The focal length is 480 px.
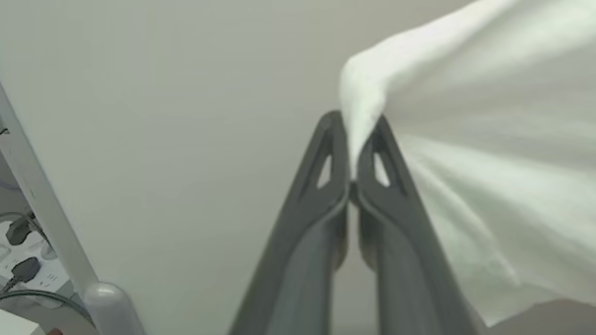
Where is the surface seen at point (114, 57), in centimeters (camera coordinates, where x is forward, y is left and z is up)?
(30.3, 11.5, 6.9)

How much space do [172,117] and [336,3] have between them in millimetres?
138

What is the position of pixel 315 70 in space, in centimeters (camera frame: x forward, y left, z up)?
(29.4, -1.1, 6.0)

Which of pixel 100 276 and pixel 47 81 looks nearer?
pixel 47 81

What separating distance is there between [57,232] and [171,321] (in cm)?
13.7

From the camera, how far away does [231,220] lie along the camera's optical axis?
0.390 meters

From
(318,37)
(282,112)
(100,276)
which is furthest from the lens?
(100,276)

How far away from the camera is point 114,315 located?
18.43 inches

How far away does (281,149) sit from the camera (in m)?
0.338

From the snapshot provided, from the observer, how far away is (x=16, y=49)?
0.308m

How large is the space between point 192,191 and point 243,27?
5.69 inches

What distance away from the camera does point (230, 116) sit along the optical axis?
324mm

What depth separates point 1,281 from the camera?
74.8 centimetres

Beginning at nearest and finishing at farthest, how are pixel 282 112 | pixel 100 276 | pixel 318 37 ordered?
pixel 318 37 → pixel 282 112 → pixel 100 276

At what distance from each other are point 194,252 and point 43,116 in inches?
6.24

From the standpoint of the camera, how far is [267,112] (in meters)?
0.319

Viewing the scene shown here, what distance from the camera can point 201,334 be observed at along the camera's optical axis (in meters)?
0.492

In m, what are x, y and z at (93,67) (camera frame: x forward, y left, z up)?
(0.310, 0.131, 0.064)

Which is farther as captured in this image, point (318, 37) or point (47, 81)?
point (47, 81)

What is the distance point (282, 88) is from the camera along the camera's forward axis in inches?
12.00

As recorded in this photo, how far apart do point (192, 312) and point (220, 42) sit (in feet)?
0.920

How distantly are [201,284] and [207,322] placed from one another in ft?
0.179
